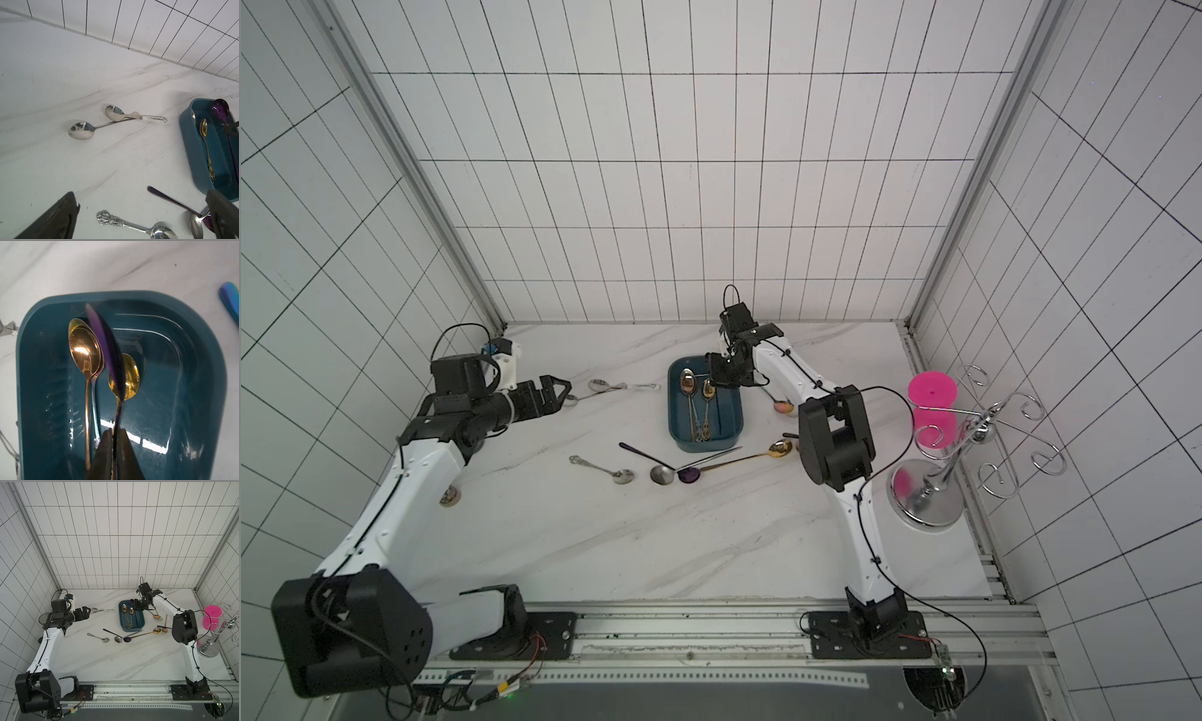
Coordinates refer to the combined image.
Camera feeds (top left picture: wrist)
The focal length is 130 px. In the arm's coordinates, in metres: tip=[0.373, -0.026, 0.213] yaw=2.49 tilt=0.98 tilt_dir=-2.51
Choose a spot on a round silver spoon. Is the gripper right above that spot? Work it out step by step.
Round silver spoon: at (81, 130)
Going straight down, the gripper lands at: (98, 191)
Error right in the image ≈ -0.051 m
Error up in the image ≈ 0.105 m
Image right, in the arm's axes = (cos(yaw), sin(yaw)) = (cos(2.49), sin(2.49)) = (-0.795, 0.606)
Image up, in the arm's axes = (-sin(yaw), cos(yaw)) = (-0.606, -0.795)
Move = error right × image right + error up × image up = -0.051 × (-0.795, 0.606) + 0.105 × (-0.606, -0.795) = (-0.023, -0.114) m
New position = tip + move = (0.373, -0.026) + (-0.023, -0.114) = (0.350, -0.140) m
Length of the move = √((-0.023)² + (-0.114)²) = 0.116 m
Lined up (within 0.02 m)? 0.116 ≥ 0.02, so no
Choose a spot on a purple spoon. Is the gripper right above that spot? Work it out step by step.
Purple spoon: at (221, 107)
Going straight down, the gripper lands at: (98, 191)
Error right in the image ≈ 0.289 m
Error up in the image ≈ 0.193 m
Image right, in the arm's axes = (cos(yaw), sin(yaw)) = (cos(2.49), sin(2.49)) = (-0.795, 0.606)
Image up, in the arm's axes = (-sin(yaw), cos(yaw)) = (-0.606, -0.795)
Move = error right × image right + error up × image up = 0.289 × (-0.795, 0.606) + 0.193 × (-0.606, -0.795) = (-0.347, 0.022) m
New position = tip + move = (0.373, -0.026) + (-0.347, 0.022) = (0.026, -0.004) m
Length of the move = √((-0.347)² + 0.022²) = 0.348 m
Lined up (within 0.02 m)? 0.348 ≥ 0.02, so no
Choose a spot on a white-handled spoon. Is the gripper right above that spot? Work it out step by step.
White-handled spoon: at (154, 120)
Going straight down, the gripper lands at: (98, 191)
Error right in the image ≈ 0.121 m
Error up in the image ≈ 0.161 m
Image right, in the arm's axes = (cos(yaw), sin(yaw)) = (cos(2.49), sin(2.49)) = (-0.795, 0.606)
Image up, in the arm's axes = (-sin(yaw), cos(yaw)) = (-0.606, -0.795)
Move = error right × image right + error up × image up = 0.121 × (-0.795, 0.606) + 0.161 × (-0.606, -0.795) = (-0.194, -0.055) m
New position = tip + move = (0.373, -0.026) + (-0.194, -0.055) = (0.179, -0.081) m
Length of the move = √((-0.194)² + (-0.055)²) = 0.202 m
Lined up (within 0.02 m)? 0.202 ≥ 0.02, so no
